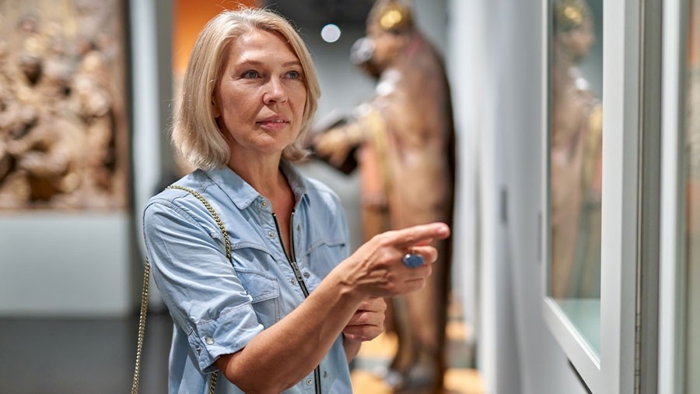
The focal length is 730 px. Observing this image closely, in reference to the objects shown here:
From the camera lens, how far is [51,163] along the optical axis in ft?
17.2

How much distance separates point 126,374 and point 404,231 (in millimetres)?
3408

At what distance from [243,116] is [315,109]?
0.59 feet

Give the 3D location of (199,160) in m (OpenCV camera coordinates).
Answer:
(-0.24, -0.06, 1.18)

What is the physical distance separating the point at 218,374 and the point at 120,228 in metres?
4.54

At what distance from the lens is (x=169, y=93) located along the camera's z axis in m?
5.52

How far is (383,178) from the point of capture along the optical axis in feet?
11.3

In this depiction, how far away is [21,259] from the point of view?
5.39 metres

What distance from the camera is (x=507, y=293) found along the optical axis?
247cm

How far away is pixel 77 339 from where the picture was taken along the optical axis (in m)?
4.79

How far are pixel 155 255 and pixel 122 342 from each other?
394 centimetres

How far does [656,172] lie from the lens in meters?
0.99

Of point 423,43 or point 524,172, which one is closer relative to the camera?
point 524,172

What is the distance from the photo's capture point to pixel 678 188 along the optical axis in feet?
2.98

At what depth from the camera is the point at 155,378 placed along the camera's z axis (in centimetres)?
377

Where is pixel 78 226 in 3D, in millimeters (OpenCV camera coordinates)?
(-2007, 216, 5379)

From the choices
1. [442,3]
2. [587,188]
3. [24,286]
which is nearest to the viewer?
[587,188]

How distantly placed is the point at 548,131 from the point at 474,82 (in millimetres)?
2427

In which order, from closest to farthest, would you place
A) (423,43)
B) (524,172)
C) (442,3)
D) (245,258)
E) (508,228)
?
(245,258) → (524,172) → (508,228) → (423,43) → (442,3)

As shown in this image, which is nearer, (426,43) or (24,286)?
(426,43)

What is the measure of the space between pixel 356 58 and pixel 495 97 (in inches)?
45.2

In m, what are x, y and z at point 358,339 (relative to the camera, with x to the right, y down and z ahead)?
(0.02, 0.24, 1.25)
